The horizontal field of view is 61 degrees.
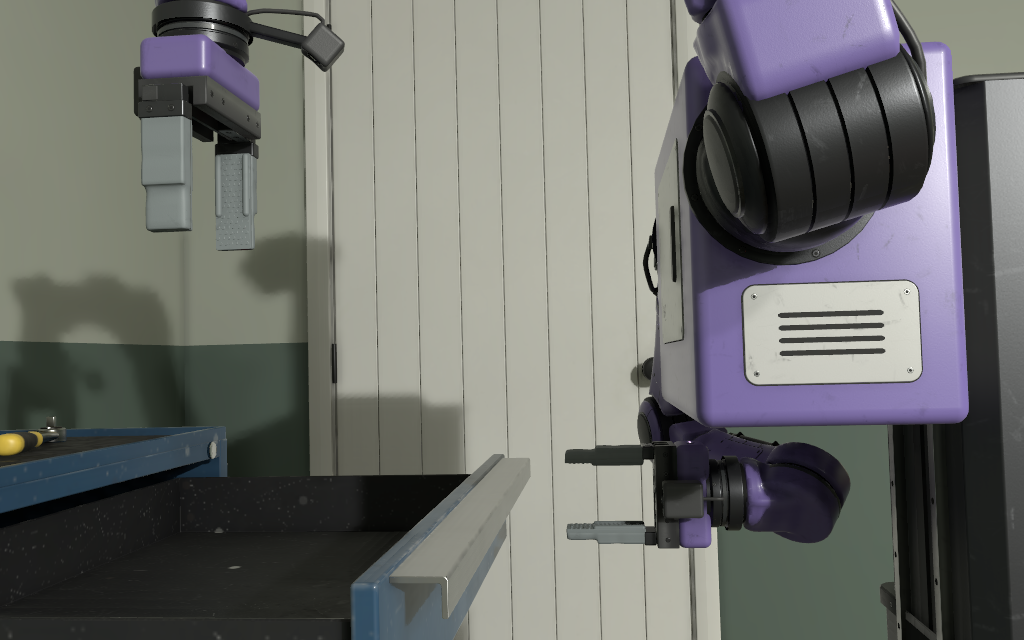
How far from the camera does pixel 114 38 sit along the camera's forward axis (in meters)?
1.759

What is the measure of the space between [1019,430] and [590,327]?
1.343 meters

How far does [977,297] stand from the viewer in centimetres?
60.9

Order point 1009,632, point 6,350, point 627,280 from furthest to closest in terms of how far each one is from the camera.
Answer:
point 627,280
point 6,350
point 1009,632

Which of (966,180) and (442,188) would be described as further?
(442,188)

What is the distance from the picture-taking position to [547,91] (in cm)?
195.8

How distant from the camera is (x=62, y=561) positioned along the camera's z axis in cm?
87.4

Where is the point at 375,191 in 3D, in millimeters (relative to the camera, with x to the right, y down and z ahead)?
(-313, -295, 1988)

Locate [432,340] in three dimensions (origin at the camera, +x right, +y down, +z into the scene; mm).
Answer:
(-180, 46, 1960)

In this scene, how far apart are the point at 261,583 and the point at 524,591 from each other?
3.790 ft

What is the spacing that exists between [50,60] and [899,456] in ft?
5.002

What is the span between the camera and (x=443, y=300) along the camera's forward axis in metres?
1.961

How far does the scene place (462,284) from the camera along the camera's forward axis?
1958mm

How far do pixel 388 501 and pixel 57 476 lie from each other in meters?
0.405

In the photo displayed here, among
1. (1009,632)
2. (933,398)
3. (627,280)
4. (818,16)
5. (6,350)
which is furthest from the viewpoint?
(627,280)

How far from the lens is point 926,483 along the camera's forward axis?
2.254 feet

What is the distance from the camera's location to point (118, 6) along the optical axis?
177.7 centimetres

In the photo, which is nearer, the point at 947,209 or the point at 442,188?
the point at 947,209

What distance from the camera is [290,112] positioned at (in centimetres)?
201.4

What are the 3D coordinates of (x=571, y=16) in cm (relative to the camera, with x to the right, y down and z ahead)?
(13.4, -68.6, 195.9)

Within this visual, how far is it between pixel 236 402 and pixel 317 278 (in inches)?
13.53

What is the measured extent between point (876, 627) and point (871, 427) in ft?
1.383

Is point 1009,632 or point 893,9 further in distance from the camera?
point 1009,632
